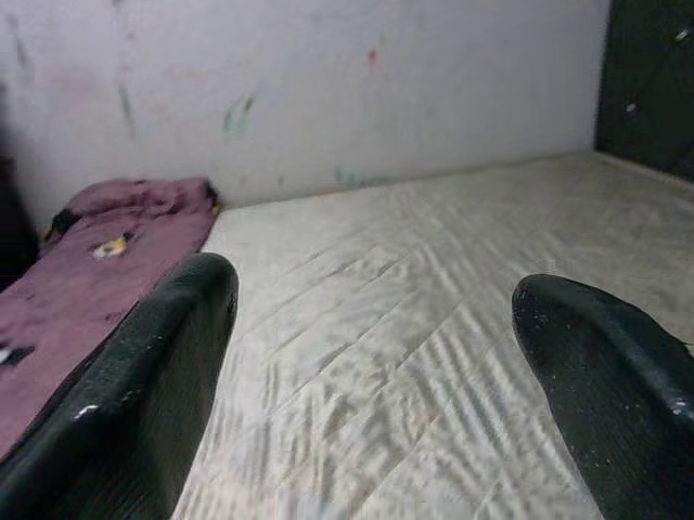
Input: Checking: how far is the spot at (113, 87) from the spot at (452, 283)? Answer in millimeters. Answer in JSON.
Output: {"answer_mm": 1072}
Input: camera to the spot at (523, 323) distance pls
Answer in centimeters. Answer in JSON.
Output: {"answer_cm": 10.1}
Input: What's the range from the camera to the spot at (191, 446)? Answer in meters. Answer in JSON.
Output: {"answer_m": 0.079}
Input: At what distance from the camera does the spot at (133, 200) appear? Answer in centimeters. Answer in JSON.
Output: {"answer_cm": 127.1}
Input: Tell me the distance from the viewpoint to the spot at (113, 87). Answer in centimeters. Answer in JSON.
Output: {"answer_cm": 121.7}
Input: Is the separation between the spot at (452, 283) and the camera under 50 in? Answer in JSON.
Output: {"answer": true}
